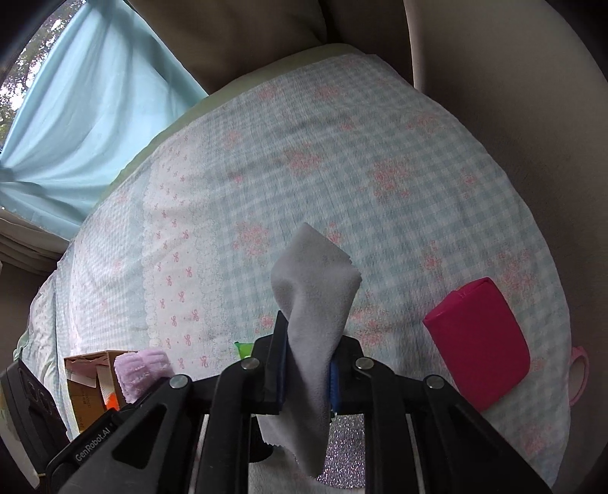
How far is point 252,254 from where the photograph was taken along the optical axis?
26.4 centimetres

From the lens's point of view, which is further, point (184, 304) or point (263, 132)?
point (263, 132)

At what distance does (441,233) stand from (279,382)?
19.8 cm

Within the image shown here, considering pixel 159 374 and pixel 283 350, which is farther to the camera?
pixel 159 374

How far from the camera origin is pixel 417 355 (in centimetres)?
17.8

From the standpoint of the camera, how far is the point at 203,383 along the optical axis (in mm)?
70

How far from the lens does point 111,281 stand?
1.236ft

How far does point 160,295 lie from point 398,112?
43.4cm

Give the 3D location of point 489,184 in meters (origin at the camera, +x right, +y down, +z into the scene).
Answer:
(0.195, -0.080, 0.180)

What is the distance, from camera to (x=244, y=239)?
0.900 feet

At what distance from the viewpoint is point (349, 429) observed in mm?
174

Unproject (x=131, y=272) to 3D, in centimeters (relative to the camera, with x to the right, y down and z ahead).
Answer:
(-33.1, 2.3, 35.4)

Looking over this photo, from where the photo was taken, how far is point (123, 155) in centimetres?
67.6

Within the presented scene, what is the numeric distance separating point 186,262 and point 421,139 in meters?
0.348

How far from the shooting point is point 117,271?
376 mm

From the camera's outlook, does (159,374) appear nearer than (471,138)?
Yes

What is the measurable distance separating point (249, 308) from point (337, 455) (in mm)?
183
